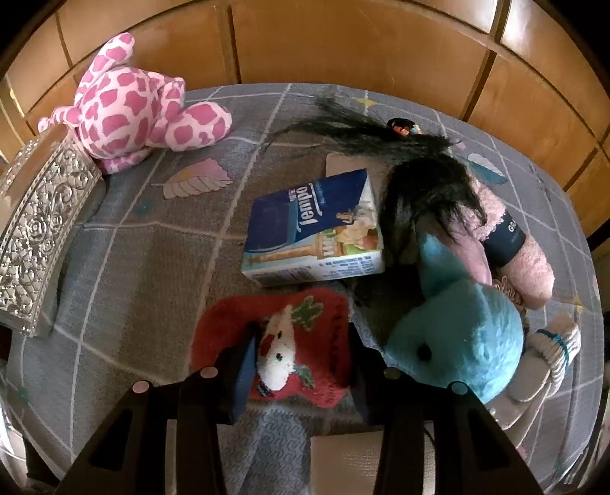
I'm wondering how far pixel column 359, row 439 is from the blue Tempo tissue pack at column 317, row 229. 0.117 m.
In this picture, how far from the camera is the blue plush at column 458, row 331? 0.072 m.
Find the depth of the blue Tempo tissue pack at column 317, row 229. 0.116 m.
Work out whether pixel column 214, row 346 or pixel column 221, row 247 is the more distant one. Pixel column 221, row 247.
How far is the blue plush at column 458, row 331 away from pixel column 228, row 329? 0.099 m.
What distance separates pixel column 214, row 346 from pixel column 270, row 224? 0.071 m.
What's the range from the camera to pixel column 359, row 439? 0.100 m.
